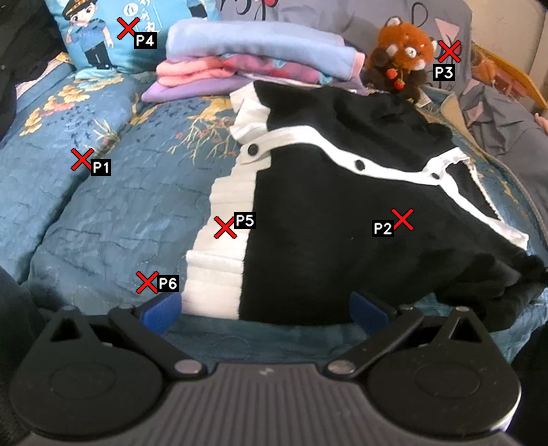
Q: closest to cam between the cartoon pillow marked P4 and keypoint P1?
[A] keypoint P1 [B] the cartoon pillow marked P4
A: [A] keypoint P1
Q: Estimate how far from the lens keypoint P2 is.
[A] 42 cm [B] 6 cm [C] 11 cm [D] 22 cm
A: [D] 22 cm
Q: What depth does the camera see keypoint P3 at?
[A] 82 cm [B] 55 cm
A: [B] 55 cm
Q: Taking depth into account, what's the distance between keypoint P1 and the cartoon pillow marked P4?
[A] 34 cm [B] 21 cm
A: [A] 34 cm
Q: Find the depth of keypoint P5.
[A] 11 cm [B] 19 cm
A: [B] 19 cm
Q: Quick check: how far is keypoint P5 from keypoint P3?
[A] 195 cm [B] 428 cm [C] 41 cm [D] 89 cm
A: [D] 89 cm
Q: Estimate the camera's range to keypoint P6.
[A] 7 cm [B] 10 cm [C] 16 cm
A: [C] 16 cm
